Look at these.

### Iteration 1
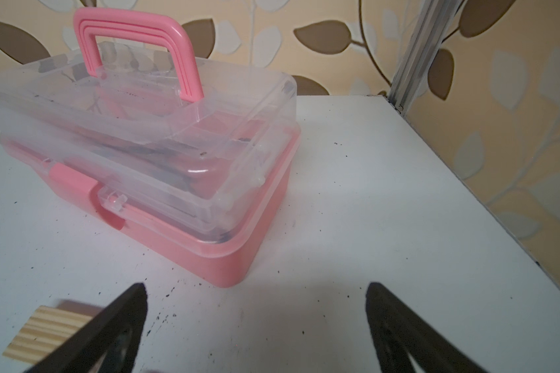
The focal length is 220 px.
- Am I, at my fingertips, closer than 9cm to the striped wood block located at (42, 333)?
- no

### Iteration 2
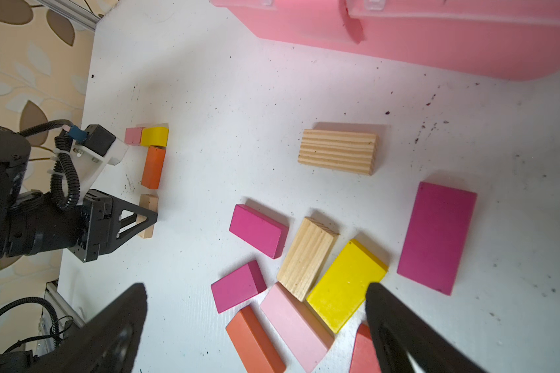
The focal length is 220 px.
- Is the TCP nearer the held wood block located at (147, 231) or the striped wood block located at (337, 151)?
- the striped wood block

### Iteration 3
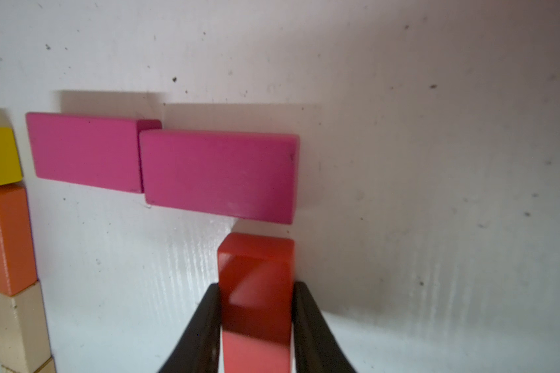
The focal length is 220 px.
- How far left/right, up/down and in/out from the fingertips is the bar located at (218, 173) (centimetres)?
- 1.3cm to the left, 5.0cm up, 1.1cm forward
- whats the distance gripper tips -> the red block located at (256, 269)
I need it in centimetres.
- roughly 1.9cm
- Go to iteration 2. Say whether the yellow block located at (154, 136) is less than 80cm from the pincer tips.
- yes
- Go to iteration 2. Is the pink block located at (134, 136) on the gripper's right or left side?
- left
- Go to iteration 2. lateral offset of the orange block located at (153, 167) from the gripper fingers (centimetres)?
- 15.4cm to the left
